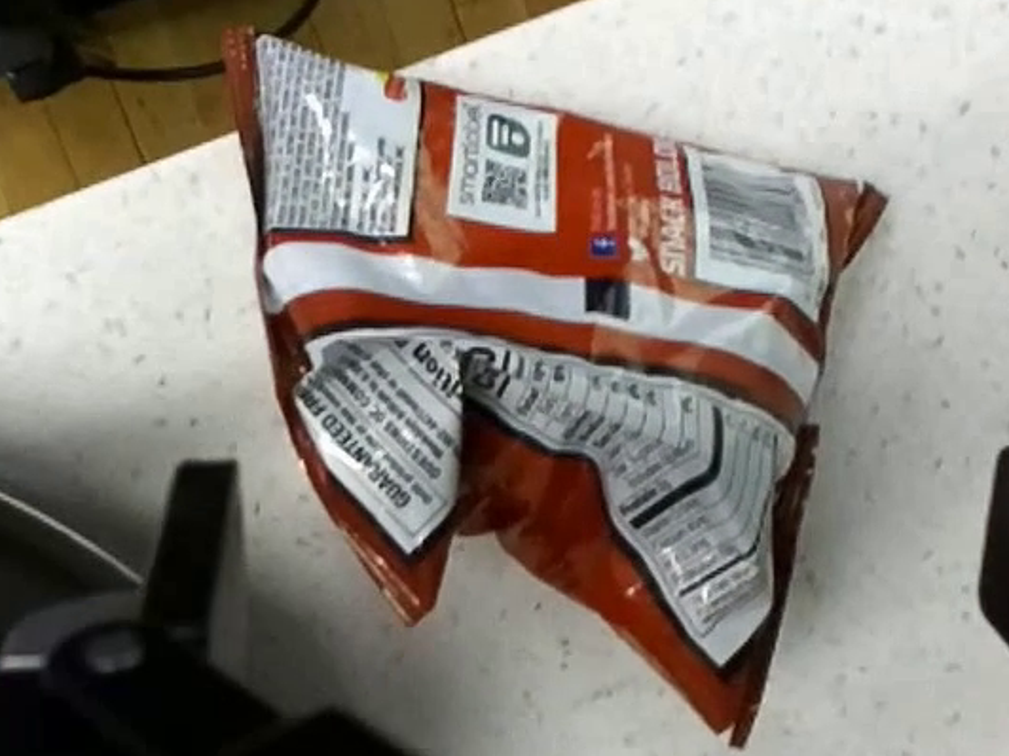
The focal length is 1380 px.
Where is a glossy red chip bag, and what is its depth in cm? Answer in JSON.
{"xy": [549, 277], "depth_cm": 28.1}
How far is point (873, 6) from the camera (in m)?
0.327
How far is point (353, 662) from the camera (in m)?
0.339
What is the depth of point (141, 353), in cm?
32.5
